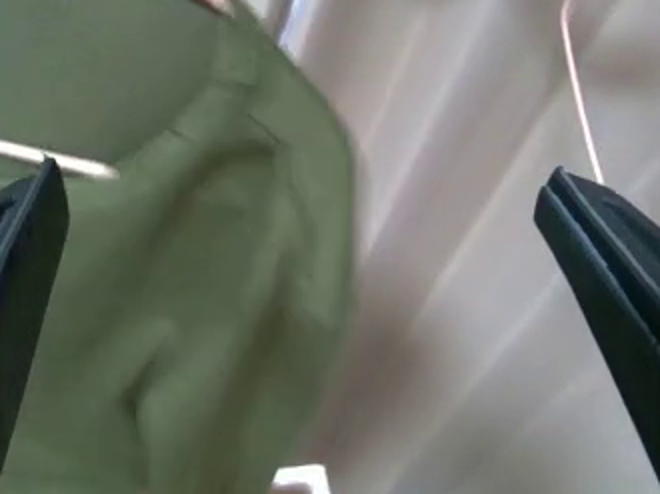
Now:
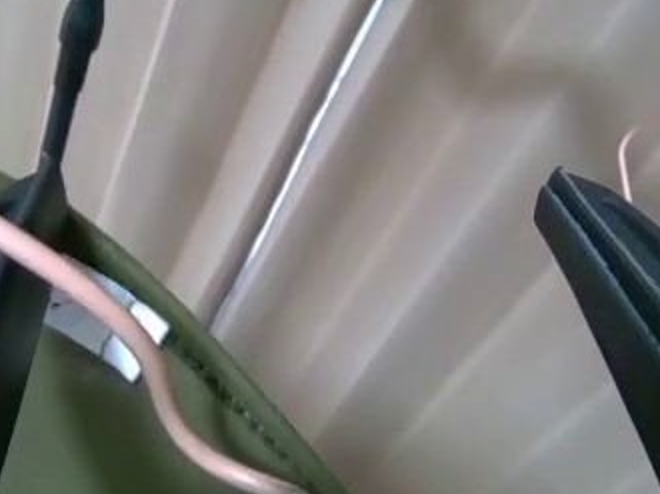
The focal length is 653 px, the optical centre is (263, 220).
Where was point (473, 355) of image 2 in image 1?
[457, 241]
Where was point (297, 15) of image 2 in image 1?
out of view
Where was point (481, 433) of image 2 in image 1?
[473, 316]
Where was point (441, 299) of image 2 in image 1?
[421, 191]
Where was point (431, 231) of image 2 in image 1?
[403, 125]
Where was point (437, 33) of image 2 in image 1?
out of view
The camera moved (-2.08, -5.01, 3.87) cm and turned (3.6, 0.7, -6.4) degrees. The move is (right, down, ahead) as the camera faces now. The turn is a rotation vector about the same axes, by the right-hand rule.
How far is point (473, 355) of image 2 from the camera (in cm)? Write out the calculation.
Same point in image 1: (457, 241)
Lens distortion: small
Corrected for the turn = (457, 241) rotated by (-3.6, -0.7, 6.4) degrees = (443, 303)
Shift in y = 303 - 355 = -52 px
Pixels from centre = 303 - 220 = 83 px
Depth = (focal length × move down - pixels from centre × move ahead) / shift = (653 × (-5.01) - 83 × 3.87) / (-52) = (-3271.53 - 321.21) / (-52) = -3592.74 / (-52) = 69.1 cm
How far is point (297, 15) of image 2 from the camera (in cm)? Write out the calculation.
Same point in image 1: out of view, so can't triangulate
Depth by eye ≈ 59.3 cm
